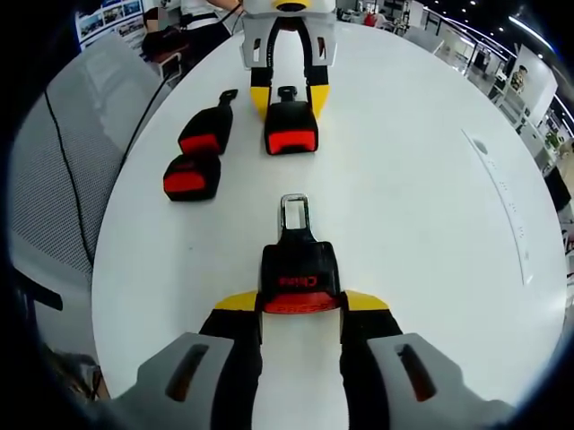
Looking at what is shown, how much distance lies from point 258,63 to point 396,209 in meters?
0.20

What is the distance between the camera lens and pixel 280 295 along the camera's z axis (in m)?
0.11

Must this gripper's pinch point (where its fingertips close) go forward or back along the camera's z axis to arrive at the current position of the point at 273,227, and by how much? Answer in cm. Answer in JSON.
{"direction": "forward", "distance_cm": 2.7}

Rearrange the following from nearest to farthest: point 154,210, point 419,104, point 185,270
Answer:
point 185,270
point 154,210
point 419,104

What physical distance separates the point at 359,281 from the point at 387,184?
10.1cm

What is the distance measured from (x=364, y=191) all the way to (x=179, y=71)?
196.5cm

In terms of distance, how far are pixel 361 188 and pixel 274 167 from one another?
0.09 m

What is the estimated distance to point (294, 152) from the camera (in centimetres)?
18.5

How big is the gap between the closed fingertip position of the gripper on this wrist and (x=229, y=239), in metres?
0.07

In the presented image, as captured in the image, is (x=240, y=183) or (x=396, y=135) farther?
(x=396, y=135)

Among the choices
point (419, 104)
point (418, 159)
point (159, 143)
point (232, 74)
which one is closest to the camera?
point (418, 159)

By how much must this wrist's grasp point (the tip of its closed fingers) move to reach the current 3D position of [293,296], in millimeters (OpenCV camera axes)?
(-4, -13, -18)

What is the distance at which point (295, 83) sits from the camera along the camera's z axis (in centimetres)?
26.5

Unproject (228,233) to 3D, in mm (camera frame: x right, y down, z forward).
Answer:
(-54, 16, 151)

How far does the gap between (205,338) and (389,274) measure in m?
0.13

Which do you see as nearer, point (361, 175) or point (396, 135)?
point (361, 175)

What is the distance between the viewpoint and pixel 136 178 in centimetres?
18.5

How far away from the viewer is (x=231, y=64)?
0.35m

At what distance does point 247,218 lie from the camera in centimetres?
15.7

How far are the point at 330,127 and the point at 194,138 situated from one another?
155 mm

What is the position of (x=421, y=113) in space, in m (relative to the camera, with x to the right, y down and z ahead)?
(0.225, -0.177, 0.243)

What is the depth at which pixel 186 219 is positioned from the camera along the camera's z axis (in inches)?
6.18

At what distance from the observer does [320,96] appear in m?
0.18

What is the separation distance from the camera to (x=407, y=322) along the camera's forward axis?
11.3 cm

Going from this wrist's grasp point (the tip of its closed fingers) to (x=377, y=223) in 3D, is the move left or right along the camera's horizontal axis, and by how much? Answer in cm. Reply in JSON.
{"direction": "right", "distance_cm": 6.8}

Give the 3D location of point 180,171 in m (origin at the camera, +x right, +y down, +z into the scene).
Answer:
(-0.099, -0.038, 0.144)
